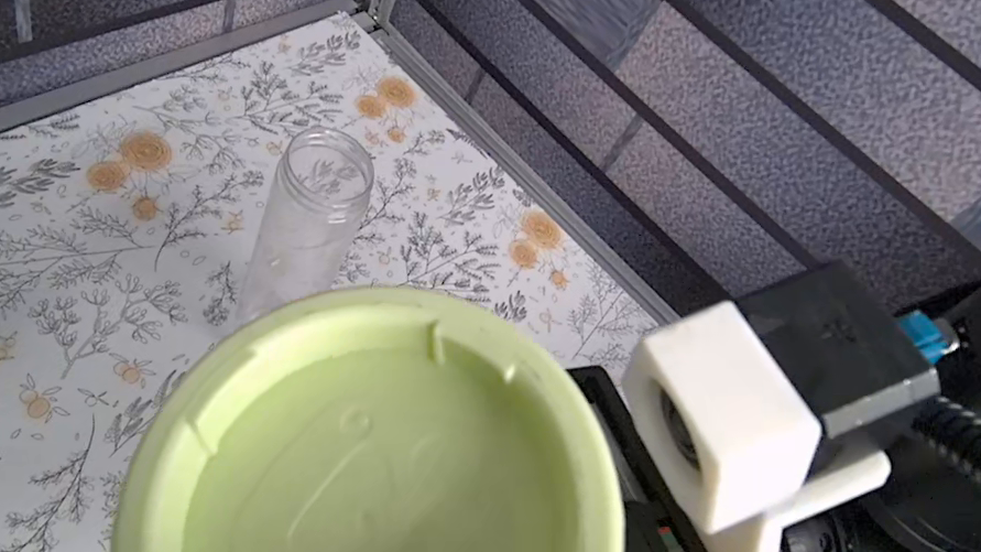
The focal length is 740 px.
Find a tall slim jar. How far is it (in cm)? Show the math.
Location: (312, 216)
Opposite edges: (262, 219), (351, 244)
Size in pixels = sqrt((351 - 262)^2 + (244 - 219)^2) = 92 px
True size: about 5.3 cm
Depth = focal length * true size / size in pixels = 740 * 5.3 / 92 = 42.6 cm
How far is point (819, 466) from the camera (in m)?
0.144
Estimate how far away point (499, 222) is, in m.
0.697
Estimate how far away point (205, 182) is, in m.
0.605
